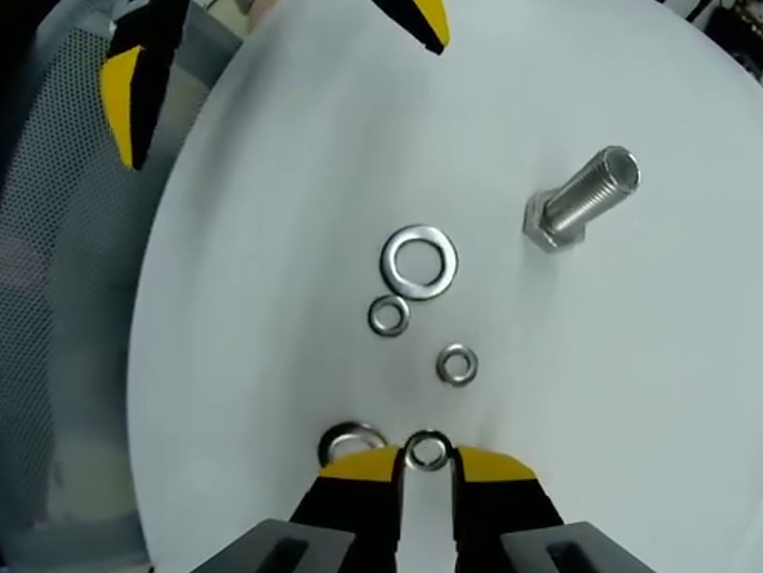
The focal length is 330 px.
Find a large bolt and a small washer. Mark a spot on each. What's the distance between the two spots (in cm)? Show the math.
Large bolt: pixel (559, 214), depth ≈ 12.9 cm
Small washer: pixel (456, 351), depth ≈ 15.0 cm
Offset in the image plane ≈ 7.5 cm
Depth offset = 15.0 − 12.9 = 2.1 cm
Straight-line distance = √(offset in the image plane² + depth offset²) = √(7.5² + 2.1²) = 7.8 cm
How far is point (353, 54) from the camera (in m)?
0.163
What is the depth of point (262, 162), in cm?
15.7
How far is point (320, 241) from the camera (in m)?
0.153
